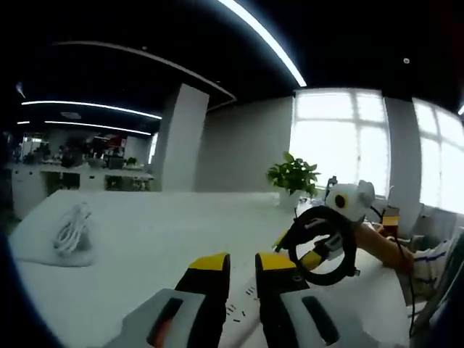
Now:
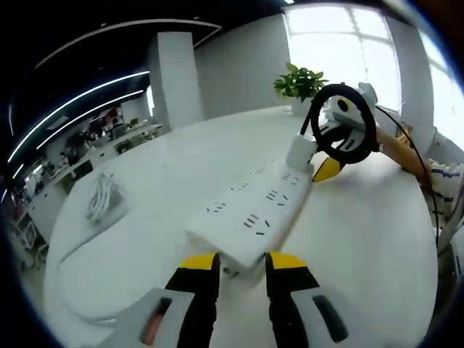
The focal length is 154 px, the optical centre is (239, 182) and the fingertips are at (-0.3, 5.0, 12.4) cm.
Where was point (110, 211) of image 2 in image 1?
[76, 253]
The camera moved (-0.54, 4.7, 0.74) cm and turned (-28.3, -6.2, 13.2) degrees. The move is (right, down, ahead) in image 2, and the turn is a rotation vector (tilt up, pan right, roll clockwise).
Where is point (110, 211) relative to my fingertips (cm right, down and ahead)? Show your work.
Match in image 1: (76, 253)
Lens distortion: too large to triangulate
Depth ≈ 21.2 cm
Right of the camera ≈ -24.5 cm
Down from the camera ≈ 5.4 cm
Offset = (right, down, depth) - fingertips = (-24.5, 5.4, 21.2) - (-0.3, 5.0, 12.4) = (-24.2, 0.4, 8.8) cm
Would the fingertips close on that exact spot? no
